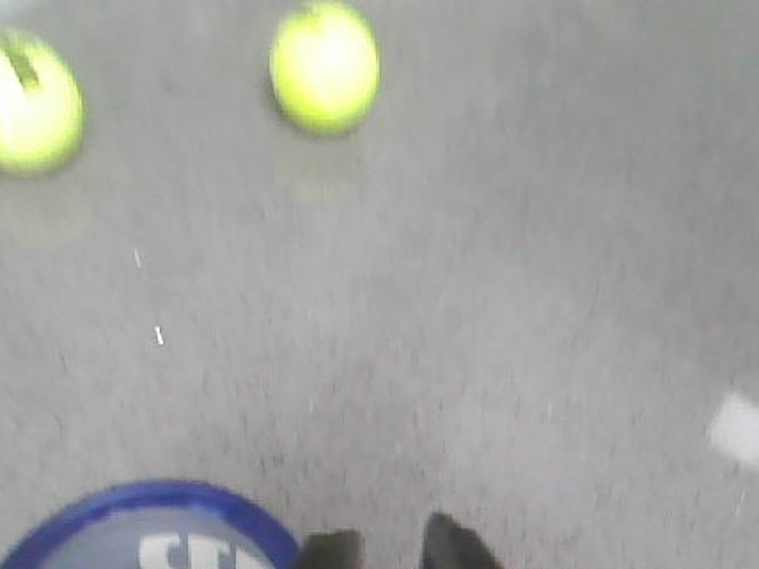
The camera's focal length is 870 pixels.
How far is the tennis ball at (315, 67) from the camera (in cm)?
53.2
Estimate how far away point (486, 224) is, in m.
0.55
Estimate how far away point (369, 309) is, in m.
0.50
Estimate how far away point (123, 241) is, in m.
0.50
